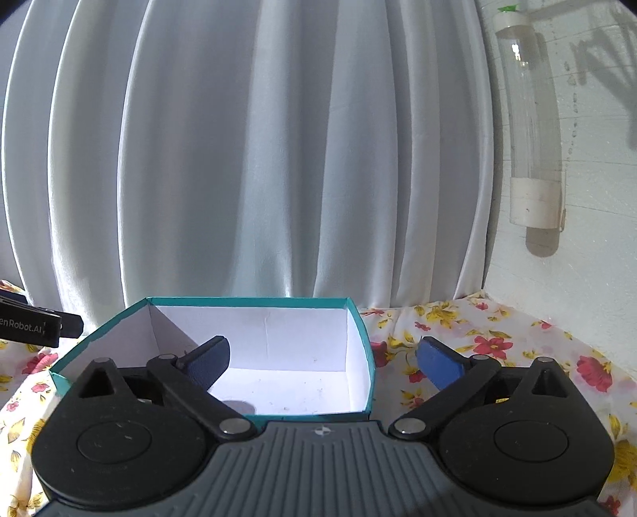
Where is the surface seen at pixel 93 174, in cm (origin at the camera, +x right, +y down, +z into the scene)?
(-37.8, -15.4, 36.4)

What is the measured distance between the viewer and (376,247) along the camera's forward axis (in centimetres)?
51.6

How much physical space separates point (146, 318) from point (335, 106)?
1.408ft

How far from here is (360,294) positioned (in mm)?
548

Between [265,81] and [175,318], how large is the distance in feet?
1.250

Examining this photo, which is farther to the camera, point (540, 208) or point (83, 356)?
point (540, 208)

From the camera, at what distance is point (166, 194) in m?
0.409

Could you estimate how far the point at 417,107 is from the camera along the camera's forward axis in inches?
17.32

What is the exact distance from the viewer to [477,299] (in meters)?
0.578

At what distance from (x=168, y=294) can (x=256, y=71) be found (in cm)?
40.0

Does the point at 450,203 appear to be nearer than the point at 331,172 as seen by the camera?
No

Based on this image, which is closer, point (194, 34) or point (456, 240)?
point (194, 34)

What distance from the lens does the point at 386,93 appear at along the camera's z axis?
42.2cm

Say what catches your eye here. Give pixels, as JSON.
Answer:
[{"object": "clear tube fixture", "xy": [529, 131]}]

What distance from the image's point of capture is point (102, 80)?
12.44 inches

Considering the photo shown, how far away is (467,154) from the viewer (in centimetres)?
50.5

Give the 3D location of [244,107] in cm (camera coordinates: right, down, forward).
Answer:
(-12.3, -25.5, 41.0)

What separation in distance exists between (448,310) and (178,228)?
0.515 m
